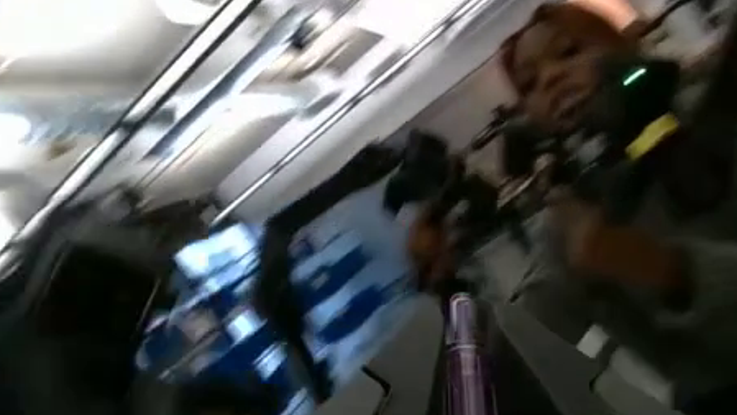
(1) Checking: how far is the spot at pixel (250, 61) from my camera right now?
Solution: 396 centimetres
(2) Find how much deeper the spot at pixel (481, 38) is than the spot at pixel (632, 397) in this image.
Solution: 468 centimetres
(3) Tell me the distance between the spot at pixel (632, 397) and the purple pen at (462, 405).
Solution: 3 centimetres
(4) How much distance separates the camera from the purple pen at (462, 405)?
Solution: 9 centimetres
